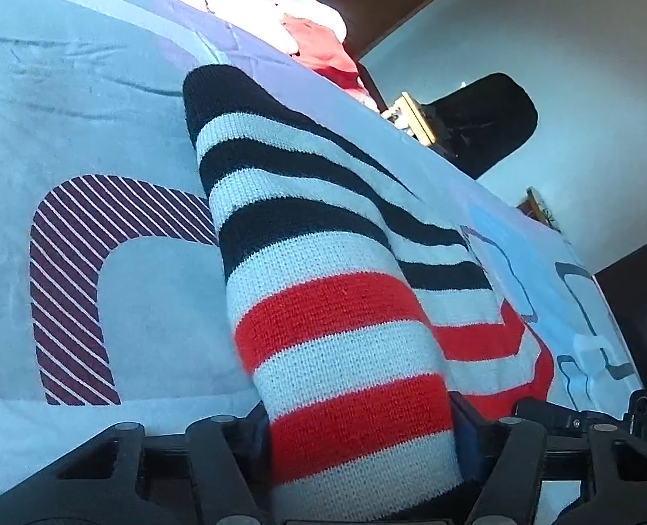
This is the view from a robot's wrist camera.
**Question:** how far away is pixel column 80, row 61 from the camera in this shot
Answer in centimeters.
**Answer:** Roughly 16 centimeters.

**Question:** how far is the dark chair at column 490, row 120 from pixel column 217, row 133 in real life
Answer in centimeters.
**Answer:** Close to 271 centimeters.

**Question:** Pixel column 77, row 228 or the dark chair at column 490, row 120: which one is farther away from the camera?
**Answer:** The dark chair at column 490, row 120 is further away.

